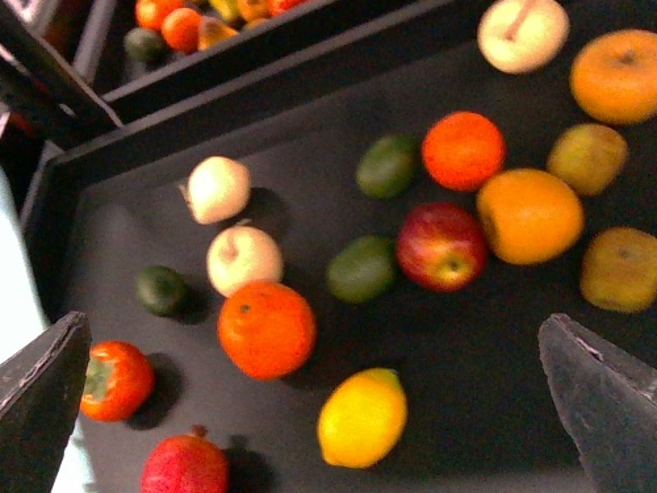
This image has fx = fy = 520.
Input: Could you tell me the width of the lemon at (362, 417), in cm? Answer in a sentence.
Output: A gripper closing on the lemon at (362, 417) needs an opening of about 7.4cm.
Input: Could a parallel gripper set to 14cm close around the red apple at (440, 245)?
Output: Yes.
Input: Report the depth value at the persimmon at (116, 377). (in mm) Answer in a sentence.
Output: In this image, the depth of the persimmon at (116, 377) is roughly 570mm.
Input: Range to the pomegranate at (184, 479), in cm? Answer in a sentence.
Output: In camera coordinates, the pomegranate at (184, 479) has a depth of 45.9cm.
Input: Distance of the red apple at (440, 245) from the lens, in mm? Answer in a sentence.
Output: The distance between the lens and the red apple at (440, 245) is 467mm.
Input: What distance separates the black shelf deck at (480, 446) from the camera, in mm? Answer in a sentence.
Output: The black shelf deck at (480, 446) lies at roughly 425mm from the camera.
